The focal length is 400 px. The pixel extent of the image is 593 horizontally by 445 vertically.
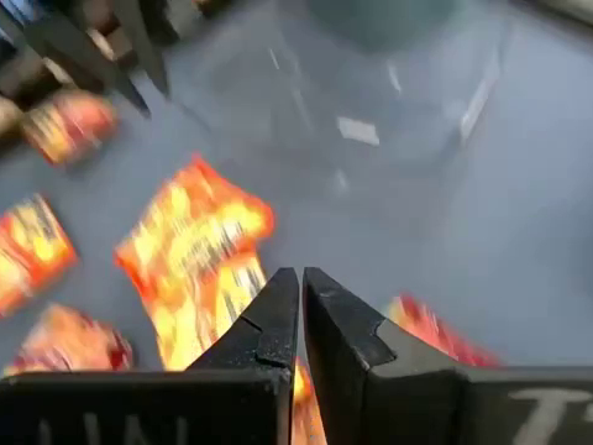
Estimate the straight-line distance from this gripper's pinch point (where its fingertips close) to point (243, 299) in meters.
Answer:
0.22

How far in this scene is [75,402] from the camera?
0.03 m

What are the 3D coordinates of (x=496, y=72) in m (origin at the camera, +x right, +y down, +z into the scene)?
(0.192, -0.145, 0.399)

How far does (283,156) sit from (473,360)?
9.94 inches

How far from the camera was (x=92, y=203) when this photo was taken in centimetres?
45.9

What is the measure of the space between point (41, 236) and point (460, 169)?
0.43 metres

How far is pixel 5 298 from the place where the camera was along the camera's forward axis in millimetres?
400

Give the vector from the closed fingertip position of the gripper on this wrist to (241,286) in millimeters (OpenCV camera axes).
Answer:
(-48, 34, 219)

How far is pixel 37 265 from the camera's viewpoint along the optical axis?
409mm

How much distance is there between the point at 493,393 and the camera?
0.04m

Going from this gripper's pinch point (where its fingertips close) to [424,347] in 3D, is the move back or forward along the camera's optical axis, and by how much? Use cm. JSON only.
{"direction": "back", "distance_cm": 4.3}

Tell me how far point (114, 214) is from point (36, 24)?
9.79 inches

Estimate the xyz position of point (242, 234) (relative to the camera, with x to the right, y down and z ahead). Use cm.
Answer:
(-4.7, 1.0, 35.0)

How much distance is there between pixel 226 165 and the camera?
432 millimetres

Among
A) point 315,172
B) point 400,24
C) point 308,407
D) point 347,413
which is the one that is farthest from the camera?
point 400,24

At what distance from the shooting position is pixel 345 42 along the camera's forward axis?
471mm

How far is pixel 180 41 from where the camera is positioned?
0.56m

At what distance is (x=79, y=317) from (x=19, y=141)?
356mm

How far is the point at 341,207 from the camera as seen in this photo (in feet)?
1.23

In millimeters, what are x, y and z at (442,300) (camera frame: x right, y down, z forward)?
(111, 60, 315)

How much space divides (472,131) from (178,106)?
338 millimetres

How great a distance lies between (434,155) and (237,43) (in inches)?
12.08

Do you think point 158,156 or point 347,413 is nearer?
point 347,413

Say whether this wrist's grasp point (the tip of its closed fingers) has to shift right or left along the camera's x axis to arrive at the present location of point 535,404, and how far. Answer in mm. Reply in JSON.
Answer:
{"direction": "right", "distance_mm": 18}

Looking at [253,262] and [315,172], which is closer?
[253,262]

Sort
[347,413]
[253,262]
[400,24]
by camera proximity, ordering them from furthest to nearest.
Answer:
[400,24], [253,262], [347,413]
